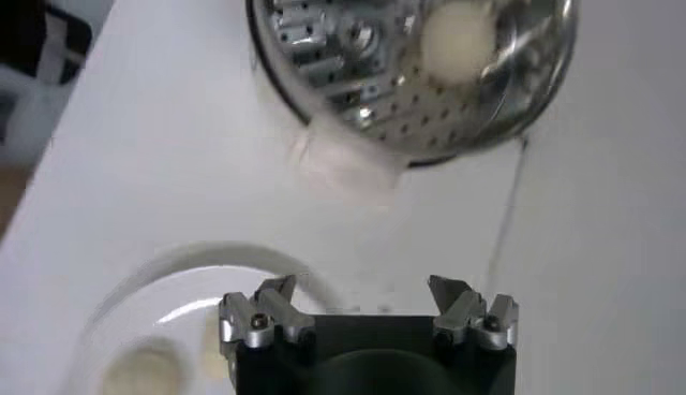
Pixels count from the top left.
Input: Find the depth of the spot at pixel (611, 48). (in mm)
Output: 627 millimeters.
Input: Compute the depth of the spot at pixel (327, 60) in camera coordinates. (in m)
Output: I'd say 0.324 meters.
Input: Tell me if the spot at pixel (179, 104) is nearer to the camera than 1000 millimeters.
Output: yes
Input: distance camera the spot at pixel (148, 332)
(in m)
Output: Roughly 0.402 meters from the viewpoint.
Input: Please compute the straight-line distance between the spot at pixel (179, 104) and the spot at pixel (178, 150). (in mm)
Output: 56 millimeters or so.
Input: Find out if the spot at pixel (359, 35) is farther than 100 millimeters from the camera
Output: yes
